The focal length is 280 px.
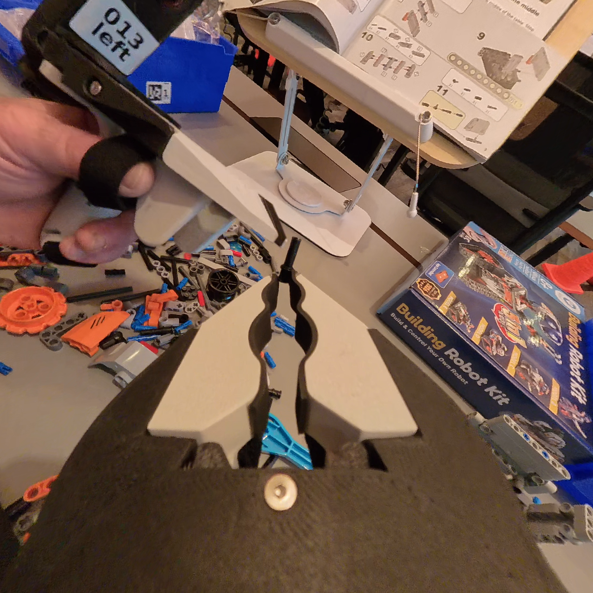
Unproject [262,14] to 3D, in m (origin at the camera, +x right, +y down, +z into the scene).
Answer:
(-0.038, -0.310, 0.310)

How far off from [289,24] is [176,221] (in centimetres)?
29.3

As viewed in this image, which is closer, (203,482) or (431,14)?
(203,482)

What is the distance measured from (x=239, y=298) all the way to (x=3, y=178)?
0.14m

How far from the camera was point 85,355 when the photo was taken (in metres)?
0.20

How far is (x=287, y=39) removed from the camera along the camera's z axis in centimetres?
29.8

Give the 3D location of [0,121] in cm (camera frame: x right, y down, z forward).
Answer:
(-13.9, -8.2, 12.4)

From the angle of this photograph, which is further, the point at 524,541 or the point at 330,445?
the point at 330,445

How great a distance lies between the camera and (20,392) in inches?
6.62

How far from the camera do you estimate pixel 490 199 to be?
1.18 m

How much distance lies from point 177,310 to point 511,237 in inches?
54.84

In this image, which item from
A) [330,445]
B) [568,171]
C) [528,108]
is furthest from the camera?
[568,171]

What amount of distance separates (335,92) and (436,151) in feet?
0.42

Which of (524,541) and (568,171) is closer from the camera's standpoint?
(524,541)

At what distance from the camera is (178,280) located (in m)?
0.27

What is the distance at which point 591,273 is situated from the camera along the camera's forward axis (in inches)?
96.16

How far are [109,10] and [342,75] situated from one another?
0.711 ft

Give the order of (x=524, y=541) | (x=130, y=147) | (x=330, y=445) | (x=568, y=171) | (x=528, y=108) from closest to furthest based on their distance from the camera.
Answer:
(x=524, y=541)
(x=330, y=445)
(x=130, y=147)
(x=528, y=108)
(x=568, y=171)

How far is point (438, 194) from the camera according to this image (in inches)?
50.27

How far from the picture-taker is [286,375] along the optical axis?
251mm

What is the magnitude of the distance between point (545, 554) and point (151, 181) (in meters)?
0.42

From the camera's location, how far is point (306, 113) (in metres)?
2.25

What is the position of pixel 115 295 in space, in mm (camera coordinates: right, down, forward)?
(-159, 0, 232)
